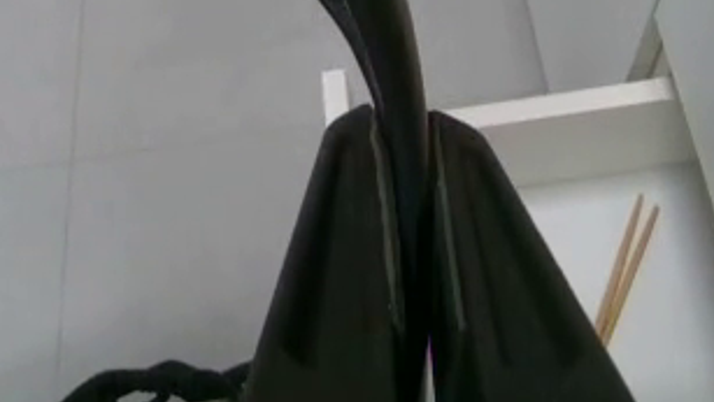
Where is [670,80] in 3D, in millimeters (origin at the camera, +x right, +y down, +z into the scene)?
(230, -89, 558)

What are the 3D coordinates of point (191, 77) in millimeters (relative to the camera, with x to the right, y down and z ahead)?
(-273, -204, 1246)

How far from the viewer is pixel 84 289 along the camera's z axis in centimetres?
116.3

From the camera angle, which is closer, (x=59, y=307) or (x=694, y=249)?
(x=694, y=249)

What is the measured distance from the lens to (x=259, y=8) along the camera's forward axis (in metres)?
1.266

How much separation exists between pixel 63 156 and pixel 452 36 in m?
0.661

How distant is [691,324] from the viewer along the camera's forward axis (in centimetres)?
64.0

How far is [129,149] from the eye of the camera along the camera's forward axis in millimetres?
1226

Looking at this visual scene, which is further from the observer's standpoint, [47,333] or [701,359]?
[47,333]

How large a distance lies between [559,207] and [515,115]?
0.147m

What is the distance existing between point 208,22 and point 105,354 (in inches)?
22.11

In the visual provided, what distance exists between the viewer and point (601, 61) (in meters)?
0.695

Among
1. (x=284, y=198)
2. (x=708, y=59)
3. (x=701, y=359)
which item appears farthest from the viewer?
(x=284, y=198)

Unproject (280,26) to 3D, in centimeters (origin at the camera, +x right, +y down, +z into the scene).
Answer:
(-12.8, -28.9, 124.5)

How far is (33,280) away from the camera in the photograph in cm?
118.3

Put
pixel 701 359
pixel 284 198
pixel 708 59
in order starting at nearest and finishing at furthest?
1. pixel 708 59
2. pixel 701 359
3. pixel 284 198

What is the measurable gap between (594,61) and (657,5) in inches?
8.08

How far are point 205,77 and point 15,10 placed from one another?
424 mm

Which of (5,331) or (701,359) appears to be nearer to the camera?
(701,359)

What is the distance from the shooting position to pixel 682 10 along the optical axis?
1.561ft

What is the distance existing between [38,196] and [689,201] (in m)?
0.980

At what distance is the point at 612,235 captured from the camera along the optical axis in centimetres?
67.4

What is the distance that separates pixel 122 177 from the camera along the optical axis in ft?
3.973
